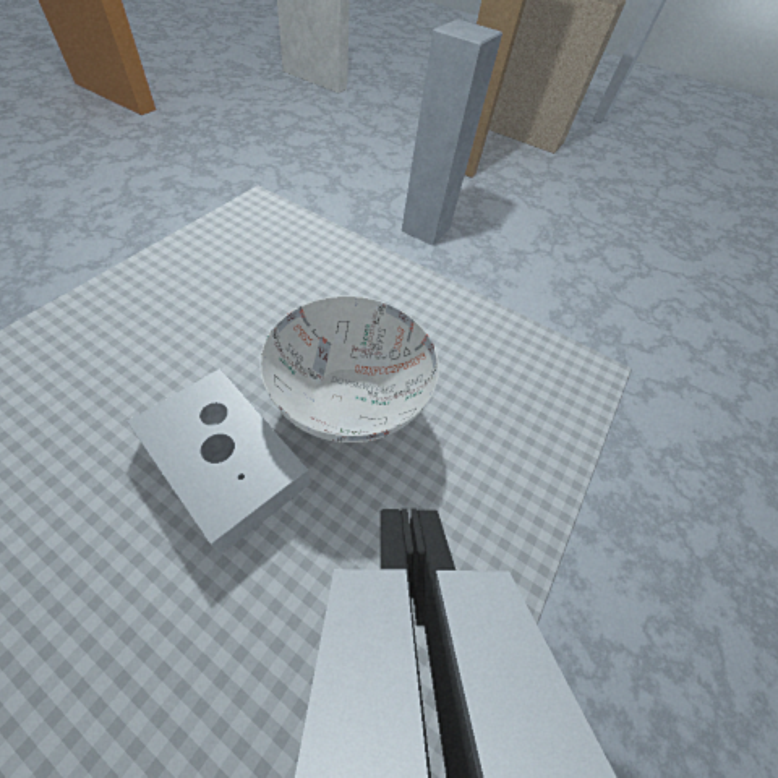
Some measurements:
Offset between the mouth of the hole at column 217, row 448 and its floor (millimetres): 35
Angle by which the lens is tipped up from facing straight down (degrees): 35
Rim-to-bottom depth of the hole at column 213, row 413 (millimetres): 15
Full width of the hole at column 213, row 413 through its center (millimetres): 26
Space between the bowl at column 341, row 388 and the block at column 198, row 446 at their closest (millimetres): 19
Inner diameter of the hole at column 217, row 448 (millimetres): 30
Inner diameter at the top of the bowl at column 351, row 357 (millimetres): 167
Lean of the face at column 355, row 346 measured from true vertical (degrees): 43
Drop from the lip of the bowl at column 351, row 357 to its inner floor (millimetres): 69
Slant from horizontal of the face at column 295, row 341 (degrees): 60
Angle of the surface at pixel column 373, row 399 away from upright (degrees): 89
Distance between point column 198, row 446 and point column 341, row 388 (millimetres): 157
